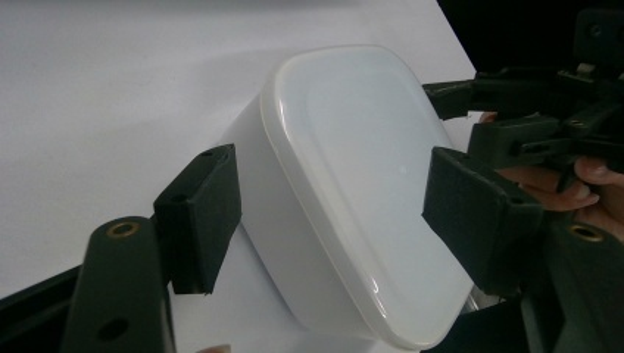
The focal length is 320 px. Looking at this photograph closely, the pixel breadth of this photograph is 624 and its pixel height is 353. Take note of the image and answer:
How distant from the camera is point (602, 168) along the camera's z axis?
170mm

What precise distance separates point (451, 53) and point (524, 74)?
23.9cm

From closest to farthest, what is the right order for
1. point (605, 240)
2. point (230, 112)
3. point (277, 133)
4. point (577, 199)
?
point (605, 240) < point (277, 133) < point (230, 112) < point (577, 199)

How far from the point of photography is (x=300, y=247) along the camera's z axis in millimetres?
130

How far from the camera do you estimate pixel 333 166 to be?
11.8cm

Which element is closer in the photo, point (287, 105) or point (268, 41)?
point (287, 105)

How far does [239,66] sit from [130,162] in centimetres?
8.8

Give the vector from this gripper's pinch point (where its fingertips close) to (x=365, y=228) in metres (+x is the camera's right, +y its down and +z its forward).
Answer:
(0.015, 0.024, 0.011)

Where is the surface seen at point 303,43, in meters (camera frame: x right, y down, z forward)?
(-0.006, -0.099, 0.237)

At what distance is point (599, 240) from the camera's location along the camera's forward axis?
0.07 metres

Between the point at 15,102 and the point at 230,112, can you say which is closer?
the point at 15,102

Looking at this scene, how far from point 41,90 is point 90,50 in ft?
0.09

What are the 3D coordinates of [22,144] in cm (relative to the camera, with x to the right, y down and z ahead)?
(-10.3, -1.1, 11.2)

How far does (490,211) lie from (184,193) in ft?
0.23

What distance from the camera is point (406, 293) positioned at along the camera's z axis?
4.79 inches

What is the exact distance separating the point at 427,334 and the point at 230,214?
0.288ft

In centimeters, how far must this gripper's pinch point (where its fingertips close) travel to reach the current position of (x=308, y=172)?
0.8

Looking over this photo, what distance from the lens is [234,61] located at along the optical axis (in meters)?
0.19

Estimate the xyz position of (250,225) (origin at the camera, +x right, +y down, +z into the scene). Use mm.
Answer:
(-28, 22, 147)

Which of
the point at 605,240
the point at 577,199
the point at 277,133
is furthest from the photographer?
the point at 577,199

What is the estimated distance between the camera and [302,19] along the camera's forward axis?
0.24 metres

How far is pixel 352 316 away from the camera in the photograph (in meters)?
0.12

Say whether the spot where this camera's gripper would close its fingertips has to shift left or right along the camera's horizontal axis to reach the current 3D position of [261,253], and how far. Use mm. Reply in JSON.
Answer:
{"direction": "left", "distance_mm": 29}

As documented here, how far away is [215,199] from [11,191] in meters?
0.08

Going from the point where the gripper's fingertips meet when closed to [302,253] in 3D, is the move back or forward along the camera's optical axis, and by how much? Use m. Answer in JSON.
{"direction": "forward", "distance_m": 0.022}

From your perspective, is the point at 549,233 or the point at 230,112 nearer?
the point at 549,233

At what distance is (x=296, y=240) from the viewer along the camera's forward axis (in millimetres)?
129
